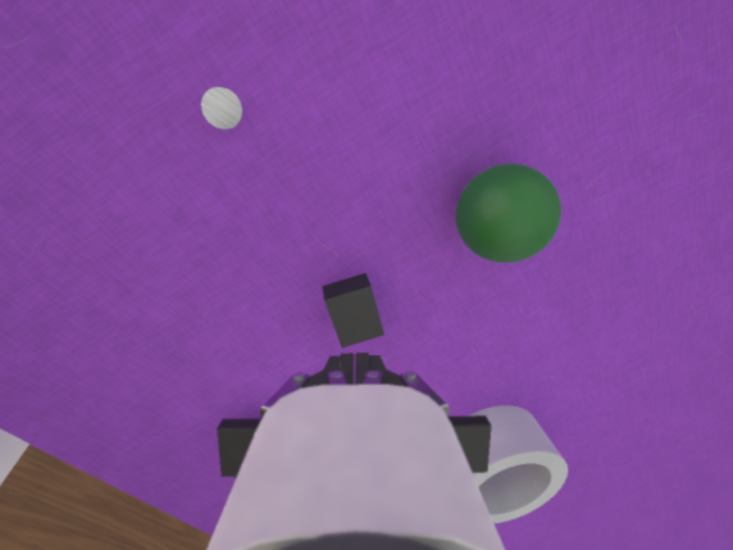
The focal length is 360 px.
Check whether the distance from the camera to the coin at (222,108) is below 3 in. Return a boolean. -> False
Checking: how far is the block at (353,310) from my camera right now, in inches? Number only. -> 9.2
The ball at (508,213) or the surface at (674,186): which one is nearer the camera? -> ball at (508,213)
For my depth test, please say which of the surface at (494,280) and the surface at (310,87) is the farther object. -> surface at (494,280)
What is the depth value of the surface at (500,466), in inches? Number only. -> 11.9
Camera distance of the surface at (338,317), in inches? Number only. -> 9.3
